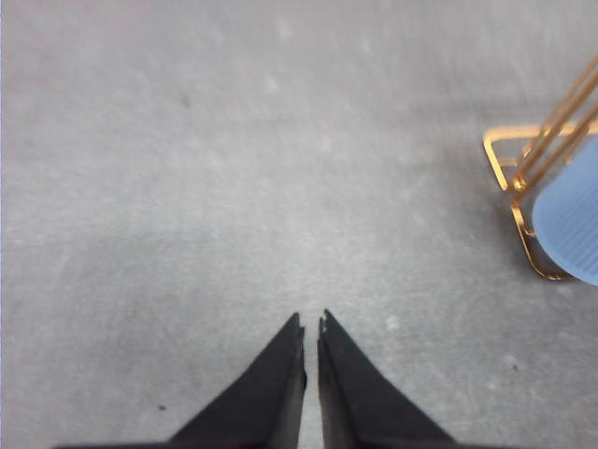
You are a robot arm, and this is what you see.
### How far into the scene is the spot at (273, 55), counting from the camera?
It's roughly 0.414 m from the lens.

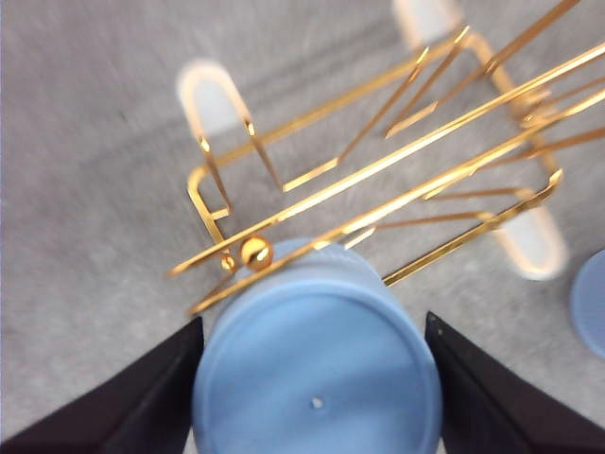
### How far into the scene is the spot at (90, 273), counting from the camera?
It's roughly 0.278 m from the lens.

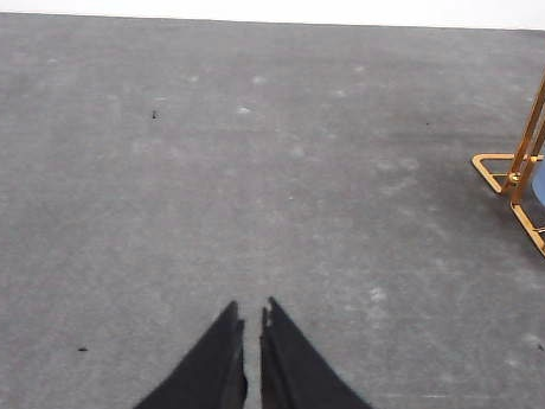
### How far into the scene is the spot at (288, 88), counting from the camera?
It's roughly 0.519 m from the lens.

